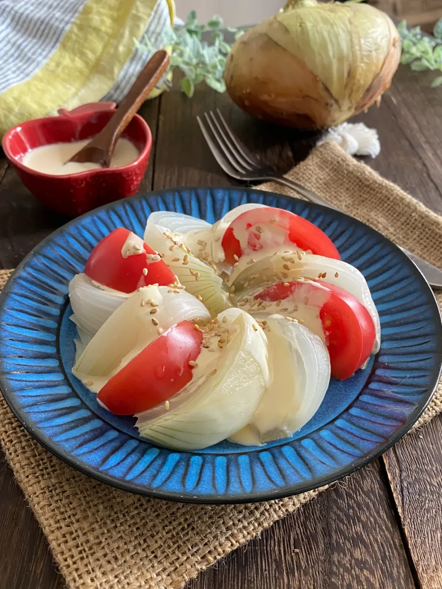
Query: Range to the salad on plate? Answer in mm. Just the number.
Result: 358
Query: What depth would a depth sensor at the camera report for the red tomato slice near column 274, row 233? Answer in mm. Just the number.
Result: 399
Query: In this picture, how far from the camera is the onion wedge near column 311, row 272? Answer in mm. Just the number.
Result: 382
Query: Out of the point at column 428, row 479 and the sauce in bowl near column 66, row 151, which is closer in?
Result: point at column 428, row 479
Query: how far the sauce in bowl near column 66, row 151 from the wooden spoon near column 123, row 113
Answer in mm. Just the number.
Result: 46
Query: Is the distance from the camera to the point at column 425, row 465 smaller than the distance from the camera to the wooden spoon? (Y/N)
Result: Y.
